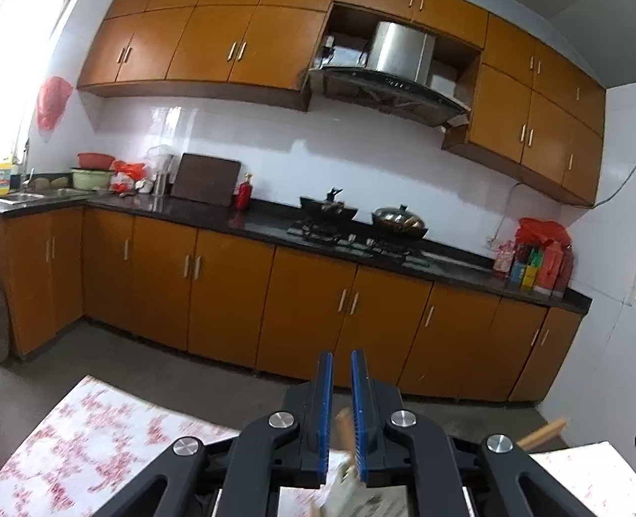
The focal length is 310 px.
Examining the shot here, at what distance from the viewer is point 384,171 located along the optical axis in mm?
1852

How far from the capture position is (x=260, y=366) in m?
1.517

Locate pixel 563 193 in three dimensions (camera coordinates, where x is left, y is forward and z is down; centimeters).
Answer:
(-164.5, 158.1, -48.1)

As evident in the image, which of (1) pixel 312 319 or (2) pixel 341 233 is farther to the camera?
(2) pixel 341 233

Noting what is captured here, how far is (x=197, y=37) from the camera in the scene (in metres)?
1.340

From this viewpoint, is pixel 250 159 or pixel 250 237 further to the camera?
pixel 250 159

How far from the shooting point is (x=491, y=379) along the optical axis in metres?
1.520

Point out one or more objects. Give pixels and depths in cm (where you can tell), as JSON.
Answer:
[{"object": "slotted utensil holder", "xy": [368, 513], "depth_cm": 24.4}, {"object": "wooden handle", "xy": [343, 427]}]

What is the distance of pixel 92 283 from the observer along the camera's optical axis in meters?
1.430

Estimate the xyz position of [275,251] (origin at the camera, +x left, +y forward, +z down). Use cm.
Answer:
(19.0, 138.0, -3.2)

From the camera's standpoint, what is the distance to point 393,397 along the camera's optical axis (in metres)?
0.087

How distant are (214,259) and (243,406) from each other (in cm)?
69.7

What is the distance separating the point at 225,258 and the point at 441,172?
4.642 feet

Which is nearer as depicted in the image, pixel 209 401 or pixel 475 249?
pixel 209 401

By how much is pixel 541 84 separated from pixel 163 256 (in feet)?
7.851

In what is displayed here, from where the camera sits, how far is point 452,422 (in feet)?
4.646

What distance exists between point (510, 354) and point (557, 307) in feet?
1.369

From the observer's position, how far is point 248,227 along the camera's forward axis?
56.34 inches
